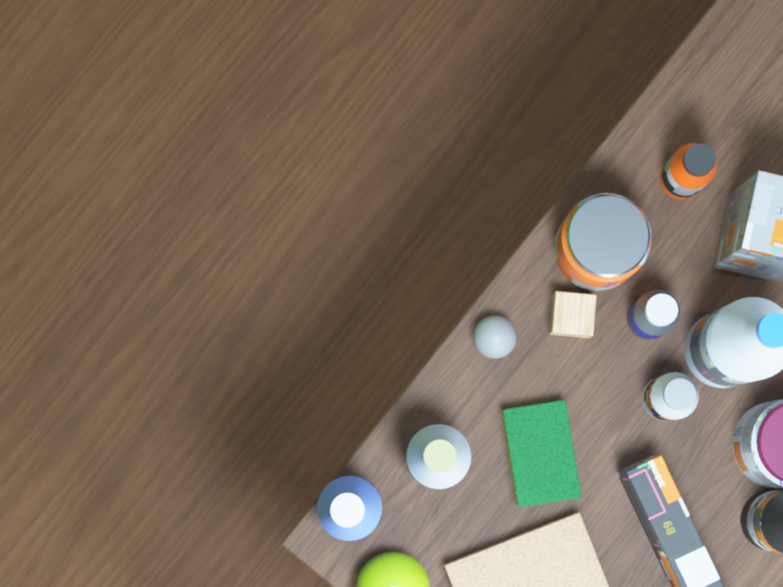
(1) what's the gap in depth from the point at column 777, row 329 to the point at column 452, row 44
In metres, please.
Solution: Around 1.00 m, I think.
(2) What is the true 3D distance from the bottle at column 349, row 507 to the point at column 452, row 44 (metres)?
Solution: 1.09 m or so.
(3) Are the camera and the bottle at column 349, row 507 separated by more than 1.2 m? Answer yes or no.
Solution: yes
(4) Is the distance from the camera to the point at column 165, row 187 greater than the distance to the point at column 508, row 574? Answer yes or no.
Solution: yes
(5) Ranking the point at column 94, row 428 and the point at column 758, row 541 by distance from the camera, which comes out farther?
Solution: The point at column 94, row 428.
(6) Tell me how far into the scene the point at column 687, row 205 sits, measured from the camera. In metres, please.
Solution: The depth is 2.15 m.
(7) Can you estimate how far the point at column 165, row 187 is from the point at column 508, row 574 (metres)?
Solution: Somewhere around 0.95 m.
